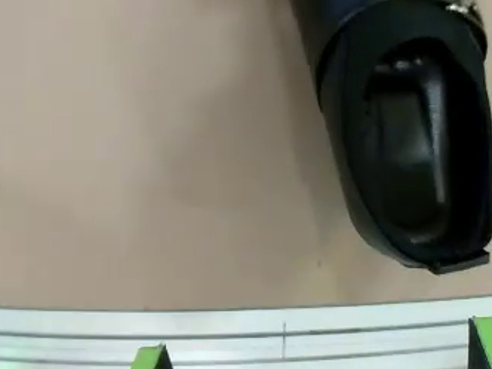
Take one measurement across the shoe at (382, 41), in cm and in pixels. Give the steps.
True size: about 7.4 cm
Edges: (308, 64), (477, 12)
Size in the image = sqrt((477 - 308)^2 + (64 - 12)^2) = 177 px
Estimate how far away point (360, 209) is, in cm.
22.9
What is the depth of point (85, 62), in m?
0.262
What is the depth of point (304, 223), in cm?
31.2
